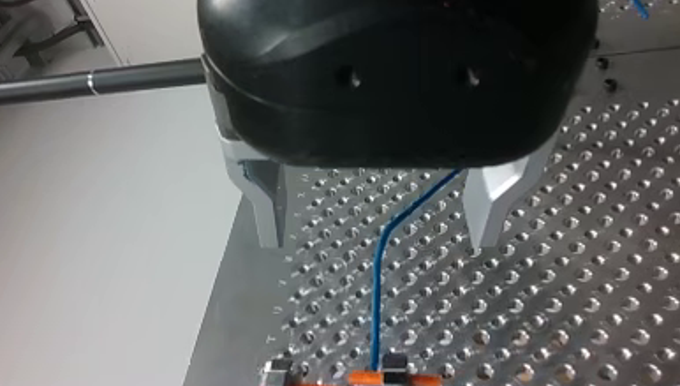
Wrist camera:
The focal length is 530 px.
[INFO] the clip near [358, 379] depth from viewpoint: 0.12 m
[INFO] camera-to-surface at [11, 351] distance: 1.25 m
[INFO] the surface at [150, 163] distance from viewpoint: 1.66 m
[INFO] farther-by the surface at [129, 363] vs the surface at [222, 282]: 0.81 m
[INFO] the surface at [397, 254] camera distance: 0.35 m
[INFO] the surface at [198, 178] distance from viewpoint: 1.56 m
